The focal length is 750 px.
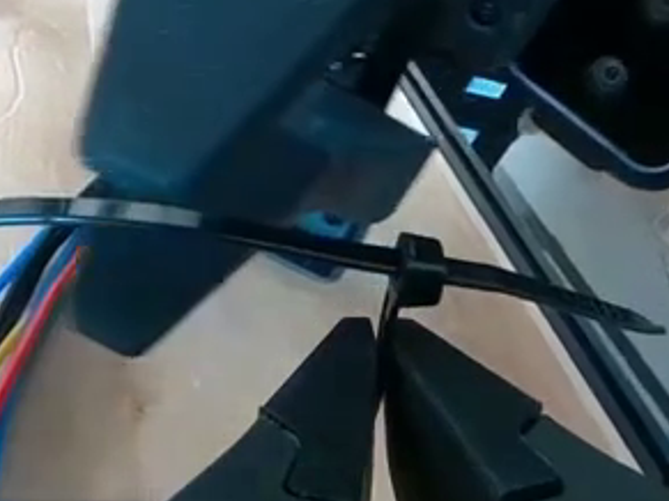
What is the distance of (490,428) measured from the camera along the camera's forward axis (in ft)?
0.23

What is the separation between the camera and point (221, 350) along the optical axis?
0.591 ft

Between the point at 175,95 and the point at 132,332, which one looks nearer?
the point at 175,95

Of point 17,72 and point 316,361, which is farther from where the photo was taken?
point 17,72

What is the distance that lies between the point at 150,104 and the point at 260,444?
0.04m

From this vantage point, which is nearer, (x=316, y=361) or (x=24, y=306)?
(x=316, y=361)

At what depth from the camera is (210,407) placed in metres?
0.17

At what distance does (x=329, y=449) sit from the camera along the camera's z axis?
0.07 meters

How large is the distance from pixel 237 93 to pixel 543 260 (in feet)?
0.70

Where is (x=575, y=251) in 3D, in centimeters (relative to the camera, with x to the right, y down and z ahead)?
(74.3, 0.2, 233.9)

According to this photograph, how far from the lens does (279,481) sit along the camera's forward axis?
0.06 metres

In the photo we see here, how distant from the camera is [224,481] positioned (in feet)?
0.20

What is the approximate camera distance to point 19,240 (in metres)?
0.18

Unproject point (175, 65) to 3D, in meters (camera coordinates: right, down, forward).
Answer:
(-0.016, -0.019, 0.074)

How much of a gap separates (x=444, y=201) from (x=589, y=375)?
81 mm

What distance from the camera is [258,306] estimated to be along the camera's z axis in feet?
0.64

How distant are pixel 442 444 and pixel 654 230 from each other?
285.2 centimetres
